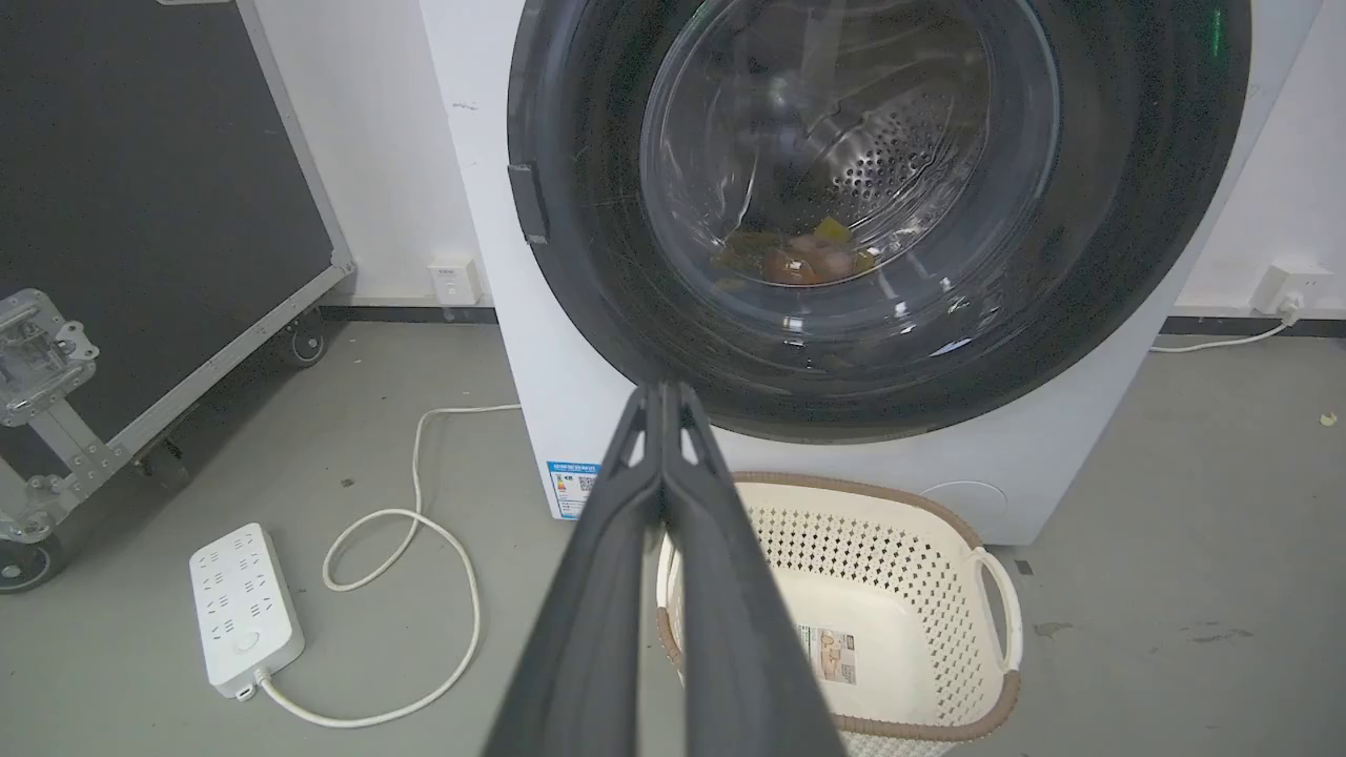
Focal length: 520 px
What's the grasp width for the white power strip @ (245, 608)? Answer in mm. Number only.
Answer: 111
Camera-to-white power strip @ (245, 608) range? Answer in mm. Number only.
Answer: 628
The washing machine is how far from the camera? Answer in mm. Number only.
Answer: 451
